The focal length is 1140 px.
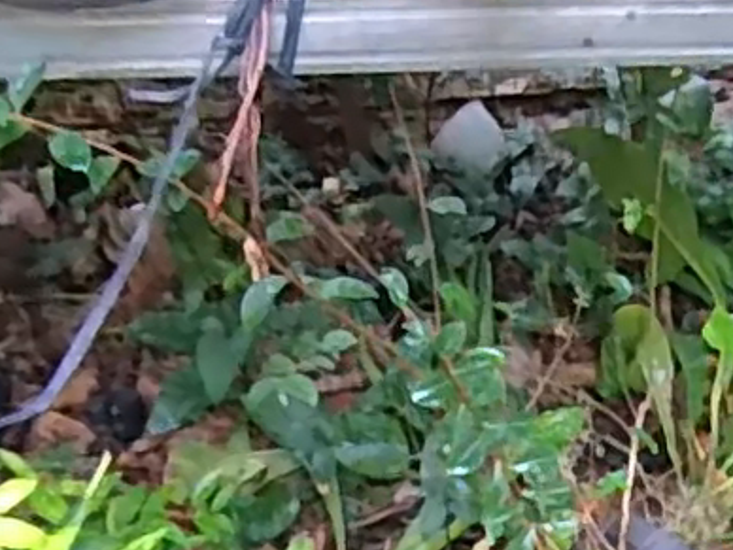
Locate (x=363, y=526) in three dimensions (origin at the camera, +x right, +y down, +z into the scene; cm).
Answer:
(0.3, 38.1, 176.3)

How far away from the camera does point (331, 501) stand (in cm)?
169.3

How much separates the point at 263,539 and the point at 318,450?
0.184 metres

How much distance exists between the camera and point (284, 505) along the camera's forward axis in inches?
71.02

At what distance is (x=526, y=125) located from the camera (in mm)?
2424

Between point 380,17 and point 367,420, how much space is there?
36.32 inches

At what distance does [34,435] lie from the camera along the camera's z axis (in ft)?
6.598

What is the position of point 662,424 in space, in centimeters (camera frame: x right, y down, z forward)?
(44.5, 22.5, 167.0)

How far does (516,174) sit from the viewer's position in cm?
221.9

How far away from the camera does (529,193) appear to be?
2224 millimetres

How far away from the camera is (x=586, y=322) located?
1.923 meters

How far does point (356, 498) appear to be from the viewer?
1.820 metres

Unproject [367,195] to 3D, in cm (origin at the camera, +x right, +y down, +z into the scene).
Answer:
(1.3, -16.0, 237.4)

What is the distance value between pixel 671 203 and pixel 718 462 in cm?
38.8

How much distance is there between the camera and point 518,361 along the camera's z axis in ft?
6.248
